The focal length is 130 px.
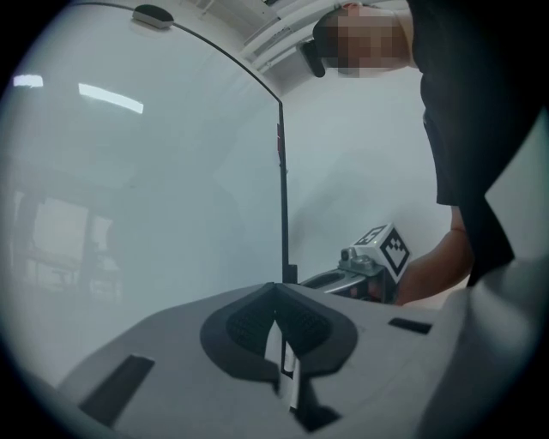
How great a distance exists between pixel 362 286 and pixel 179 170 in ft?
0.942

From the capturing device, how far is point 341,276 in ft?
0.587

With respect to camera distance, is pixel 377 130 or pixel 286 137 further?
pixel 286 137

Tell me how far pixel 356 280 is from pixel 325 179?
0.558 metres

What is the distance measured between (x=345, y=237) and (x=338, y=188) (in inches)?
9.09

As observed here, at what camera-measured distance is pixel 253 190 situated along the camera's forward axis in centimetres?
24.1

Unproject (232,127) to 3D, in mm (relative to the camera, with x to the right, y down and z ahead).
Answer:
(-82, -181, 216)

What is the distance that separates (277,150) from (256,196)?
16.2cm

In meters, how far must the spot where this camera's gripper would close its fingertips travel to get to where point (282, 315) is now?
0.032

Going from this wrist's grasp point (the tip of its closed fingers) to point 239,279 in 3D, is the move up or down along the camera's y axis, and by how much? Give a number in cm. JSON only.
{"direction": "down", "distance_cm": 4.3}

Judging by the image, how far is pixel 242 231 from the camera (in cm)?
21.1

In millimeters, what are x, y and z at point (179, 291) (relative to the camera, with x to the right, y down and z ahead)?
(-115, 88, 125)

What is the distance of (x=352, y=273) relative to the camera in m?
0.169

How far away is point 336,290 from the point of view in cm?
14.0

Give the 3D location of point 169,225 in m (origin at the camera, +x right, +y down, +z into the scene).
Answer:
(-0.124, 0.008, 0.130)

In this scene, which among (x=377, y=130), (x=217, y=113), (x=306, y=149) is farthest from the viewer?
(x=306, y=149)

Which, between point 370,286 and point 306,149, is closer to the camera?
point 370,286

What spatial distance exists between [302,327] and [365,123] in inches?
34.24

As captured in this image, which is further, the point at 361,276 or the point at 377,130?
the point at 377,130

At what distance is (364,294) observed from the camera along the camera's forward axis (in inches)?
5.56

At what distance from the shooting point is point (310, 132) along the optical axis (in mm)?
701

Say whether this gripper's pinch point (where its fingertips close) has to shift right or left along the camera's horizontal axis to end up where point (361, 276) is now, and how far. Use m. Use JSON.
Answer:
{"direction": "right", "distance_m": 0.111}

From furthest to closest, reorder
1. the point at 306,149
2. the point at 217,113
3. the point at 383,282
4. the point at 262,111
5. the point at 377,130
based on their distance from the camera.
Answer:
the point at 306,149 > the point at 377,130 > the point at 262,111 > the point at 217,113 > the point at 383,282

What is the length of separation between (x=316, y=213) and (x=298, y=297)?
56.2 cm

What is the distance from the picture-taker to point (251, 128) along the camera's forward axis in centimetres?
25.7

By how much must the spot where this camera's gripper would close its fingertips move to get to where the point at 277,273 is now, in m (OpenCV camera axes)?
(-0.001, 0.058, 0.143)

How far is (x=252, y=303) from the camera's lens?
0.242 feet
